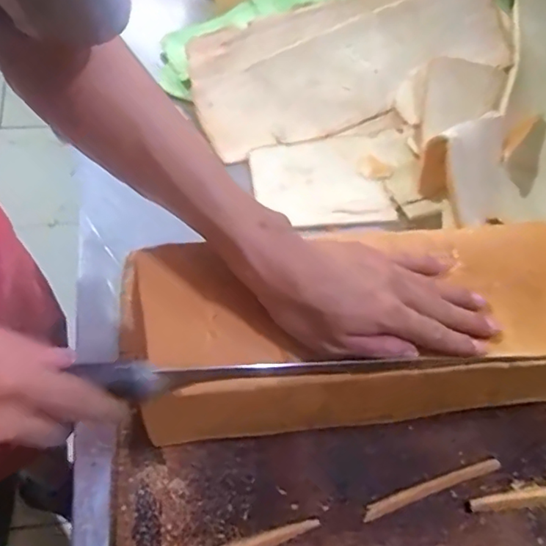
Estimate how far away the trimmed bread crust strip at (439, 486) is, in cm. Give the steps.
Edge pixels: (365, 514), (498, 460)
True size ≈ 12.0 cm
Size in the image = √((498 − 365)² + (514 − 460)²) = 144 px
Focal length ≈ 550 px
Depth = focal length × true size / size in the image = 550 × 12.0 / 144 = 45.8 cm
